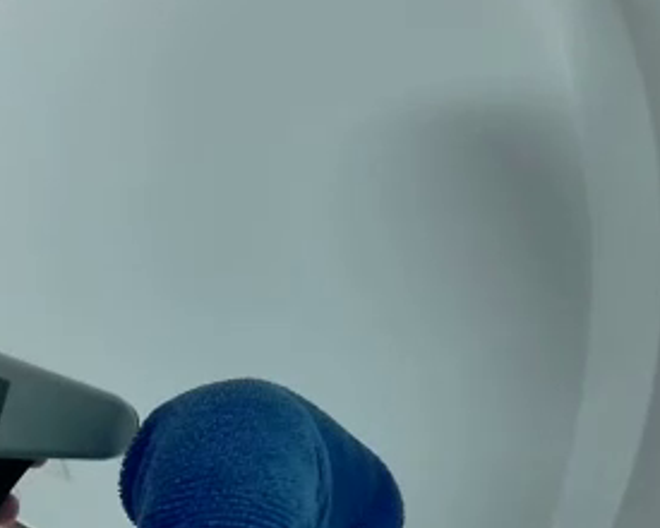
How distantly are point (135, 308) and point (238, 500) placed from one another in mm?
458

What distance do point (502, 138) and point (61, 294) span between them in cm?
62.3

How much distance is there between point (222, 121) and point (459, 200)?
0.842 ft

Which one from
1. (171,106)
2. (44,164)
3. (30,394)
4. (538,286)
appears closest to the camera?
(30,394)

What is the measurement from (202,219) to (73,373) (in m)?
0.38

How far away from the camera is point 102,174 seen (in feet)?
1.45

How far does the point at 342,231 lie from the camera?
0.39 metres

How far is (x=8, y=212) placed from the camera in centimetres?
50.2

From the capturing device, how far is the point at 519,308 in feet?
1.16

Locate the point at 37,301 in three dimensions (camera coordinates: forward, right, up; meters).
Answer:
(0.504, -0.506, -0.038)

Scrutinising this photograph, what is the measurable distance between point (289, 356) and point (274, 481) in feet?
1.11

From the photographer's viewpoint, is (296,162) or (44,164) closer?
(296,162)

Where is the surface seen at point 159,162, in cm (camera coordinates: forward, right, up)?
(42.0, -19.8, 13.4)

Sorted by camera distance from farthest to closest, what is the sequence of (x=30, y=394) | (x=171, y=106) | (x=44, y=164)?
(x=44, y=164) > (x=171, y=106) > (x=30, y=394)

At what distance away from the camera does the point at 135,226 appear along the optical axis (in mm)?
439

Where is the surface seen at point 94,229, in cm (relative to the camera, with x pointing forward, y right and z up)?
(45.6, -32.6, 6.7)

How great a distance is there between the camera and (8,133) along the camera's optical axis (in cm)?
48.2

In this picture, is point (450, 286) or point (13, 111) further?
point (13, 111)

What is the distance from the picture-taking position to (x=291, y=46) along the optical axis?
0.38m

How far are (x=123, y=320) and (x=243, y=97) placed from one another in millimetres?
336

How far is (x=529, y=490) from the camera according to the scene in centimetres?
35.3

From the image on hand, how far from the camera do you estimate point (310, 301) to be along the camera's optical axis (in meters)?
0.40

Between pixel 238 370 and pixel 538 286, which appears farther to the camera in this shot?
pixel 238 370
